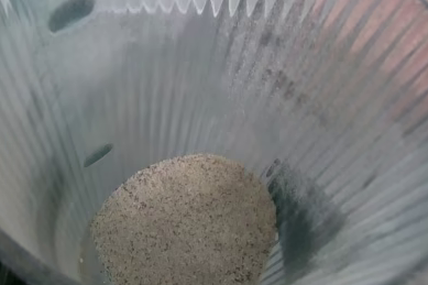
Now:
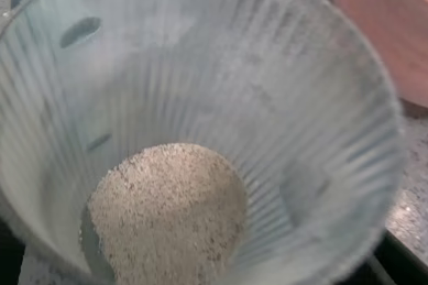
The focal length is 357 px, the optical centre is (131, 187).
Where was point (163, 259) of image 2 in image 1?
out of view
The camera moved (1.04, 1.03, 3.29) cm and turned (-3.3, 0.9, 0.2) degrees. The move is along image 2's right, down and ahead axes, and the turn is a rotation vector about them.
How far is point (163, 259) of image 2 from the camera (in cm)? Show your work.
Same point in image 1: out of view, so can't triangulate
Depth: about 16.4 cm
